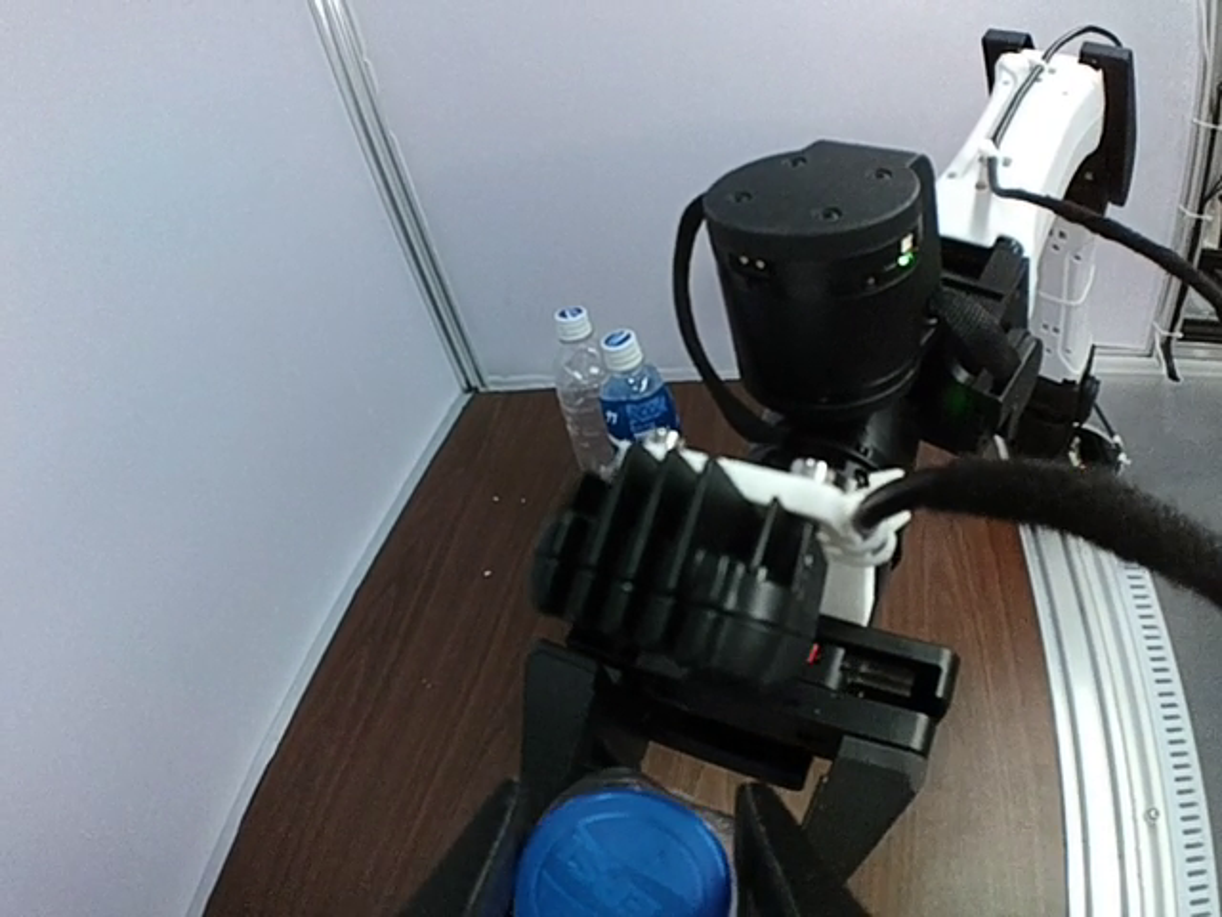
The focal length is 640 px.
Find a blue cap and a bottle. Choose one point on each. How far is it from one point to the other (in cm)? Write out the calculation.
Blue cap: at (617, 851), depth: about 7.5 cm
Bottle: at (638, 402), depth: about 54.2 cm
Offset in the image plane: about 11.4 cm
Depth offset = 54.2 - 7.5 = 46.7 cm
Straight-line distance = sqrt(offset in the image plane^2 + depth offset^2) = sqrt(11.4^2 + 46.7^2) = 48.1 cm
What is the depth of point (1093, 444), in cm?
58.9
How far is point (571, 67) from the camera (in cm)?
62.7
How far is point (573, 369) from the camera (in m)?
0.596
